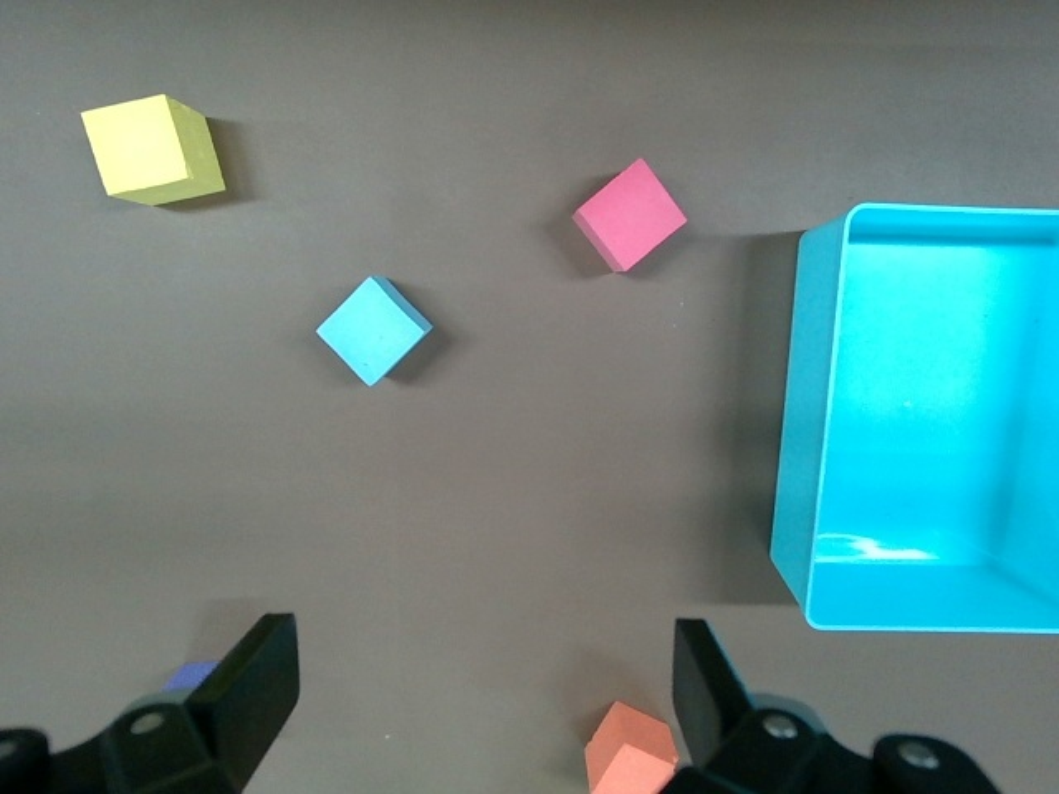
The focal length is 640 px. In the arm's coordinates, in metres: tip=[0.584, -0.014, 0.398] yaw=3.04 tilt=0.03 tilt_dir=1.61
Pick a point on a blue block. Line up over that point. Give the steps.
Blue block: pixel (376, 326)
Going straight down, the gripper lands at: (514, 401)
Offset right in the image ~ -0.105 m
Offset up in the image ~ 0.069 m
Image right, in the arm's axes = (cos(yaw), sin(yaw)) = (cos(3.04), sin(3.04)) = (-0.995, 0.101)
Image up, in the arm's axes = (-sin(yaw), cos(yaw)) = (-0.101, -0.995)
Move = offset right * image right + offset up * image up = -0.105 * (-0.995, 0.101) + 0.069 * (-0.101, -0.995) = (0.098, -0.079) m
New position = tip + move = (0.584, -0.014) + (0.098, -0.079) = (0.682, -0.093) m
Distance to move = sqrt(0.098**2 + (-0.079)**2) = 0.126 m
Lined up before moving (within 0.02 m)? 0.126 >= 0.02, so no
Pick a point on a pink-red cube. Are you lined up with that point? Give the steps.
Pink-red cube: pixel (631, 215)
Going straight down, the gripper lands at: (514, 401)
Offset right in the image ~ 0.089 m
Offset up in the image ~ 0.149 m
Image right, in the arm's axes = (cos(yaw), sin(yaw)) = (cos(3.04), sin(3.04)) = (-0.995, 0.101)
Image up, in the arm's axes = (-sin(yaw), cos(yaw)) = (-0.101, -0.995)
Move = offset right * image right + offset up * image up = 0.089 * (-0.995, 0.101) + 0.149 * (-0.101, -0.995) = (-0.104, -0.139) m
New position = tip + move = (0.584, -0.014) + (-0.104, -0.139) = (0.480, -0.153) m
Distance to move = sqrt((-0.104)**2 + (-0.139)**2) = 0.174 m
Lined up (within 0.02 m)? 0.174 >= 0.02, so no
